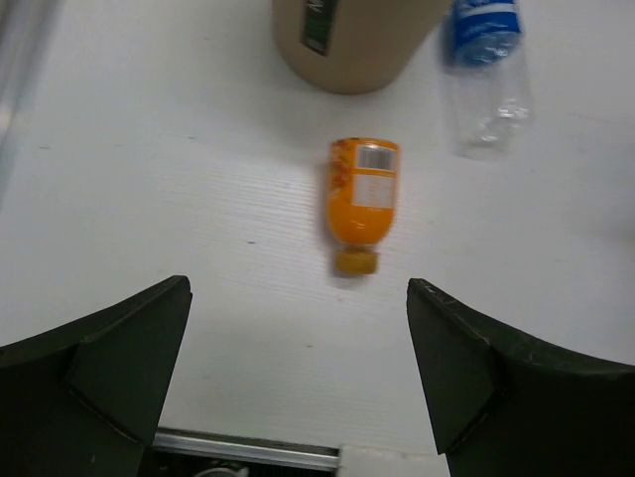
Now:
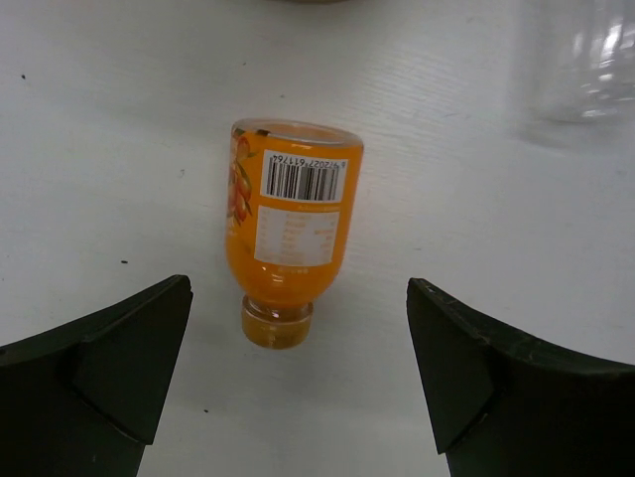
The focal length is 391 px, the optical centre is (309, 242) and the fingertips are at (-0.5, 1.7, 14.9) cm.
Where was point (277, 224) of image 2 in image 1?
[365, 183]
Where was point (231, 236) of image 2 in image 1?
[335, 199]
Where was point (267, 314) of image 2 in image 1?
[354, 251]
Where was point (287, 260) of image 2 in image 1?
[371, 204]
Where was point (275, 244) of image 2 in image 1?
[364, 194]
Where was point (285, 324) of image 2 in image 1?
[366, 255]
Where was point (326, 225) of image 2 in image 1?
[389, 184]
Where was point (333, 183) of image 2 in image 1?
[390, 161]
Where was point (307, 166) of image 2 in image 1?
[378, 150]
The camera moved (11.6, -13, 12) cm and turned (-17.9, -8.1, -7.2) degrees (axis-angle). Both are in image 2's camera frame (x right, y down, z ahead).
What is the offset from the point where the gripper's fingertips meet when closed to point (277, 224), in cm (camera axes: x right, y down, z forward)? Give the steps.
Match in image 1: (365, 183)
Lens distortion: small
Corrected for the turn = (365, 183) rotated by (17.9, 8.1, 7.2) degrees = (449, 56)
Parallax in x = 449 − 277 = 172 px
Pixels from centre = 449 − 309 = 140 px
Depth = (focal length × move right − pixels from centre × move ahead) ÷ parallax = (391 × 11.6 − 140 × 12) ÷ 172 = (4535.6 − 1680) ÷ 172 = 2855.6 ÷ 172 = 16.6 cm
Right of the camera = (x − centre x) × depth ÷ focal length = (277 − 309) × 16.6 ÷ 391 = -1.4 cm
Down from the camera = (y − centre y) × depth ÷ focal length = (224 − 242) × 16.6 ÷ 391 = -0.8 cm
From the fingertips = (right, down, depth) − fingertips = (-1.4, -0.8, 16.6) − (-0.5, 1.7, 14.9) = (-0.9, -2.5, 1.7) cm
Between the fingers? no
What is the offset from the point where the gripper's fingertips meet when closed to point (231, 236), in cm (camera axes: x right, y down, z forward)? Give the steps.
Match in image 1: (335, 199)
Lens distortion: small
Corrected for the turn = (335, 199) rotated by (17.9, 8.1, 7.2) degrees = (411, 72)
Parallax in x = 411 − 231 = 180 px
Pixels from centre = 411 − 309 = 102 px
Depth = (focal length × move right − pixels from centre × move ahead) ÷ parallax = (391 × 11.6 − 102 × 12) ÷ 180 = (4535.6 − 1224) ÷ 180 = 3311.6 ÷ 180 = 18.4 cm
Right of the camera = (x − centre x) × depth ÷ focal length = (231 − 309) × 18.4 ÷ 391 = -3.7 cm
Down from the camera = (y − centre y) × depth ÷ focal length = (236 − 242) × 18.4 ÷ 391 = -0.3 cm
From the fingertips = (right, down, depth) − fingertips = (-3.7, -0.3, 18.4) − (-0.5, 1.7, 14.9) = (-3.2, -2.0, 3.5) cm
Between the fingers? no
